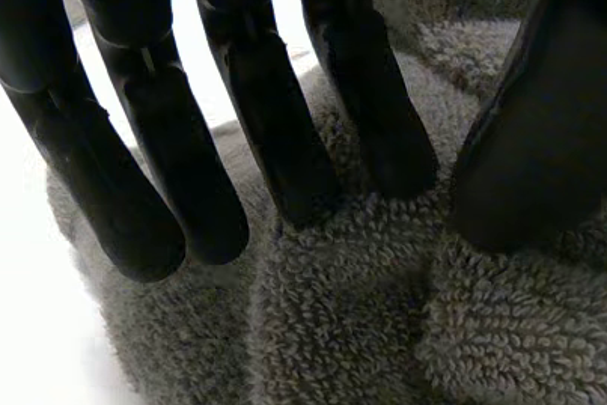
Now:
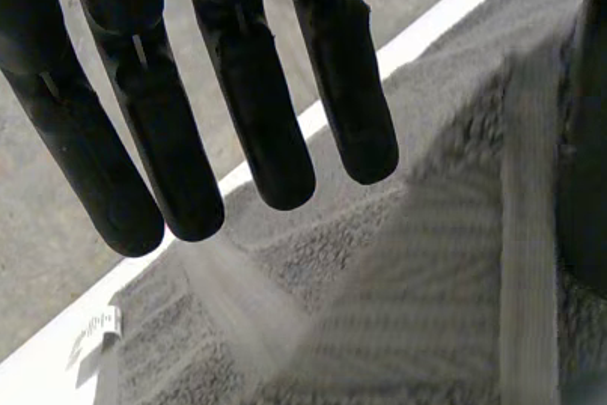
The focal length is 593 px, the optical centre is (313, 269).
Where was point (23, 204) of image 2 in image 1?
out of view
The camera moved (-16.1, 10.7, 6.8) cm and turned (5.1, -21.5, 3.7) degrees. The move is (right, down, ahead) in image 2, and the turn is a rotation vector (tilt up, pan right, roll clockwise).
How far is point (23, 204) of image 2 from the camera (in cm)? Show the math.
Match in image 1: out of view, so can't triangulate
Estimated depth ≈ 54.8 cm
